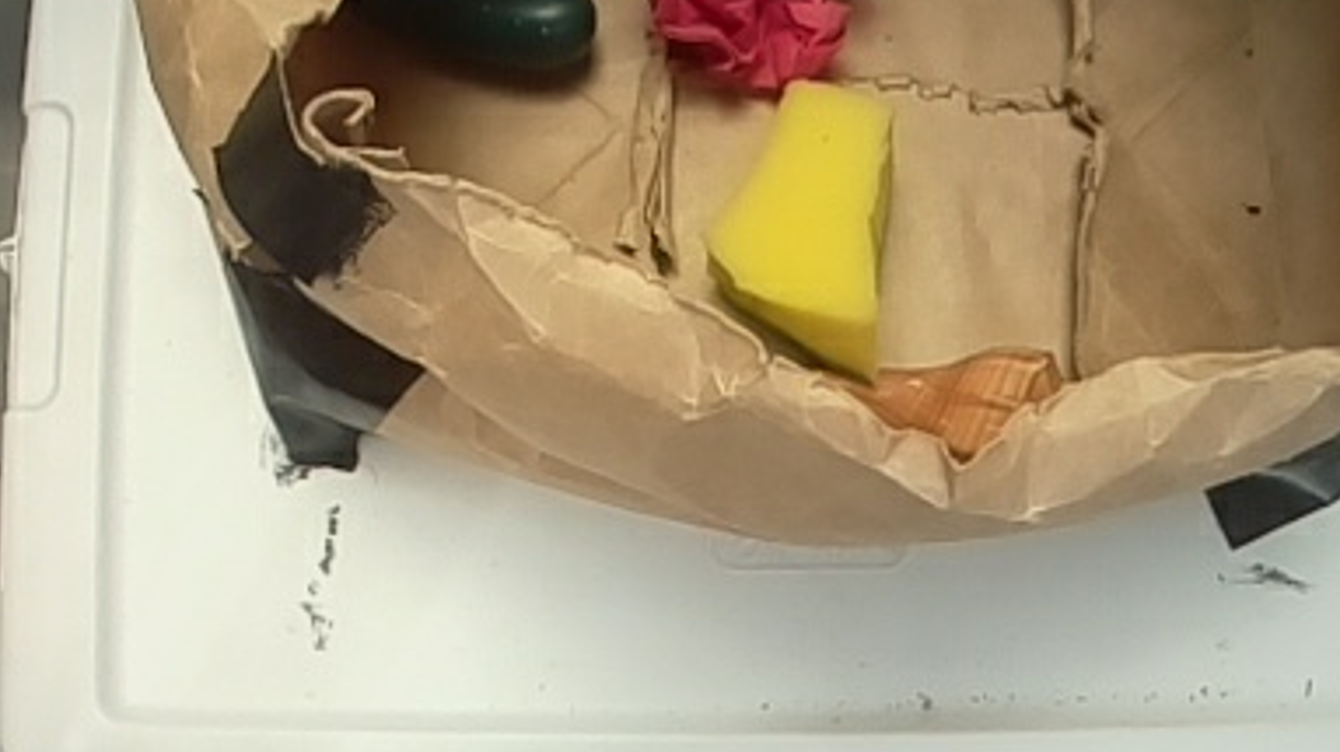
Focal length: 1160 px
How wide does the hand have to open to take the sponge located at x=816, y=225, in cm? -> 3.7 centimetres
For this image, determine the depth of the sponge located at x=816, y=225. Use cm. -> 26.1 centimetres
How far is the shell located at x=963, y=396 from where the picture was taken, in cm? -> 26.7 centimetres
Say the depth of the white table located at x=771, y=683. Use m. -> 0.288 metres
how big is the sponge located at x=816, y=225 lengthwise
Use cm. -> 6.0 centimetres
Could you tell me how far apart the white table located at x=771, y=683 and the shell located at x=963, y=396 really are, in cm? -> 8.4 centimetres
